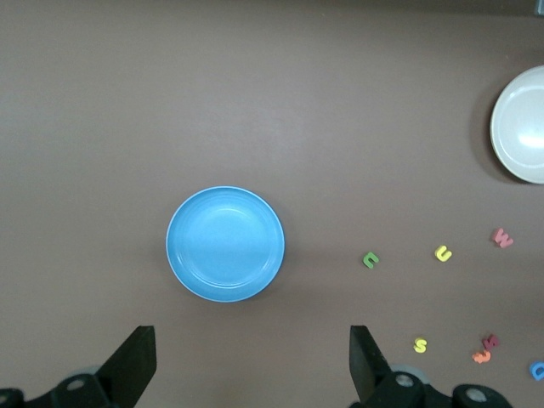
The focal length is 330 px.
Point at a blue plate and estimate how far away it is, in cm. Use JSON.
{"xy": [225, 241], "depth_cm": 57.2}
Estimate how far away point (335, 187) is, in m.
0.575
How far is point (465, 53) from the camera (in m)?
0.564
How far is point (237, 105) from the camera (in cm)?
55.7
